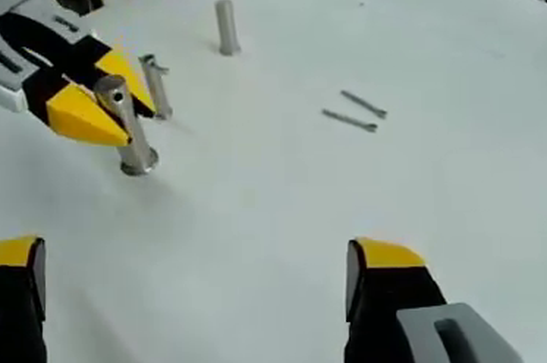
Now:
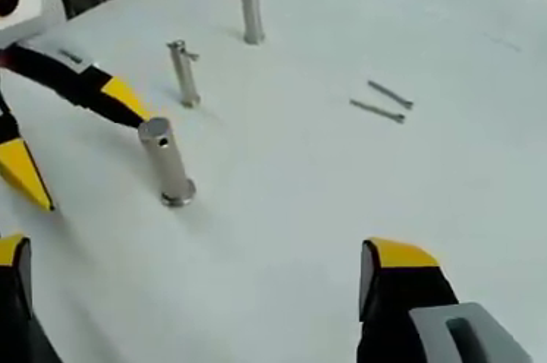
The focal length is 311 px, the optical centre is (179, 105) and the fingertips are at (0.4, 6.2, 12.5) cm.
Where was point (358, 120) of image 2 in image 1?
[332, 130]
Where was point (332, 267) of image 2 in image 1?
[311, 271]
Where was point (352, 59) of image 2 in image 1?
[330, 69]
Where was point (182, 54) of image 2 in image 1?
[153, 68]
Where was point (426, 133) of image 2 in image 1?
[402, 140]
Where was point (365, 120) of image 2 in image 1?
[340, 129]
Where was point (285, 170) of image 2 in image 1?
[257, 180]
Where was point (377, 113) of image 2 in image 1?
[349, 123]
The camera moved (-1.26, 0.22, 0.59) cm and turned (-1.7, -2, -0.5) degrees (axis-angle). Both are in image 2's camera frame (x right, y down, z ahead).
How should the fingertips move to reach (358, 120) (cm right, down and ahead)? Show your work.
Match in image 1: (332, 130)
Lens distortion: too large to triangulate
Depth ≈ 22.5 cm
Right of the camera ≈ 14.6 cm
Down from the camera ≈ 1.3 cm
From the fingertips = (right, down, depth) - fingertips = (14.6, 1.3, 22.5) - (0.4, 6.2, 12.5) = (14.2, -4.9, 10.0) cm
Between the fingers? no
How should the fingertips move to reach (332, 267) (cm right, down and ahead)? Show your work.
Match in image 1: (311, 271)
Lens distortion: too large to triangulate
Depth ≈ 14.4 cm
Right of the camera ≈ 8.7 cm
Down from the camera ≈ 9.2 cm
From the fingertips = (right, down, depth) - fingertips = (8.7, 9.2, 14.4) - (0.4, 6.2, 12.5) = (8.3, 3.0, 1.9) cm
Between the fingers? no
